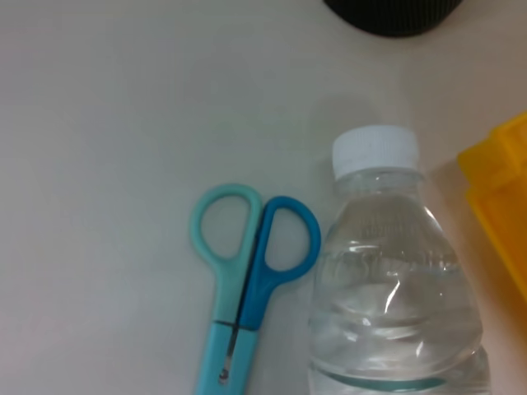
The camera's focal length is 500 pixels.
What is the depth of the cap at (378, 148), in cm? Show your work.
Physical size ≈ 3.1 cm
Edge pixels: (333, 155), (416, 144)
Size in the image = √((416 − 333)² + (155 − 144)²) = 84 px
Distance = focal length × physical size / size in the image = 500 × 3.1 / 84 = 18.5 cm
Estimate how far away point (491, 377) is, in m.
0.21
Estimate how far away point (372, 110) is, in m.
0.22
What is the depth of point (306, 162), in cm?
21.3
